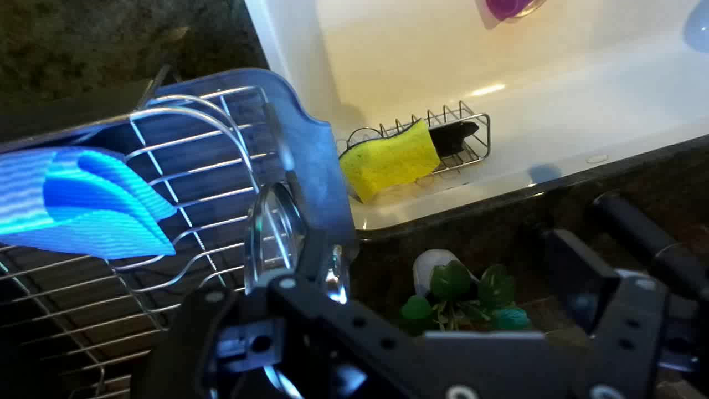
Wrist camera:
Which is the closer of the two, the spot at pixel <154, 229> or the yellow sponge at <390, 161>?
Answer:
the spot at pixel <154, 229>
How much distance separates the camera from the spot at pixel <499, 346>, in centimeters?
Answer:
9.2 centimeters
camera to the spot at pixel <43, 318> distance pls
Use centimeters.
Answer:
42.1 centimeters
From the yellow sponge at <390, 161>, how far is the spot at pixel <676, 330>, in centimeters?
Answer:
41.2 centimeters
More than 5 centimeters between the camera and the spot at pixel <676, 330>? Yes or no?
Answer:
yes
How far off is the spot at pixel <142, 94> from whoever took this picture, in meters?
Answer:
0.271 meters
